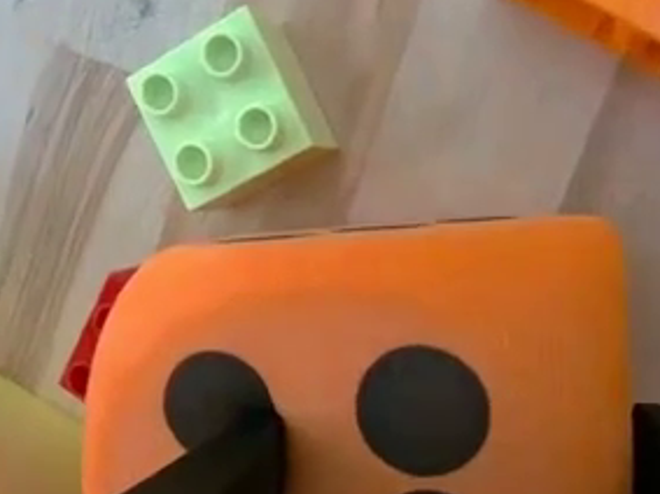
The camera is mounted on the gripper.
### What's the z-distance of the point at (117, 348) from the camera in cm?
10.1

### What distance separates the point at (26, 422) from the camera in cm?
17.5

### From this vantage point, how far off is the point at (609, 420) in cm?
8.8

